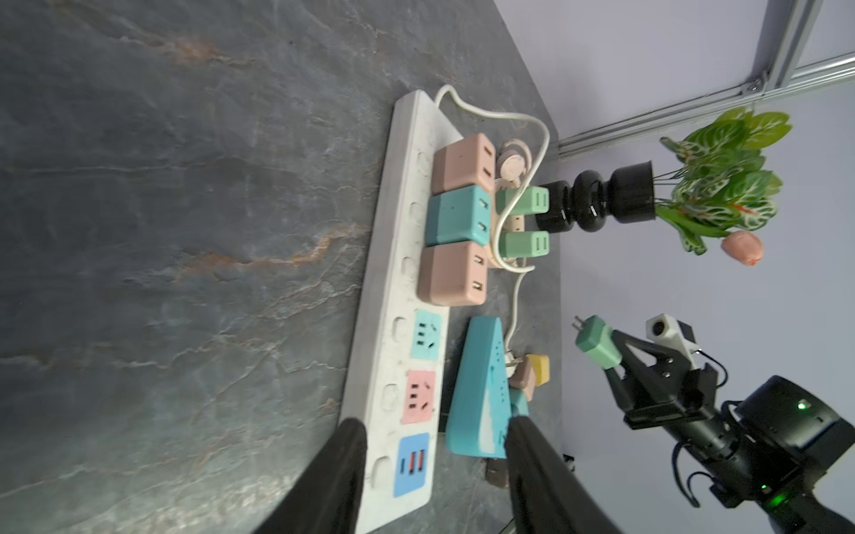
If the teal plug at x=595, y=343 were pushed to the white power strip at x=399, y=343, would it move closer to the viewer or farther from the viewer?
Closer.
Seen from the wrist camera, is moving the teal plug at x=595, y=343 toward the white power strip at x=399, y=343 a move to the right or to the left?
Left.
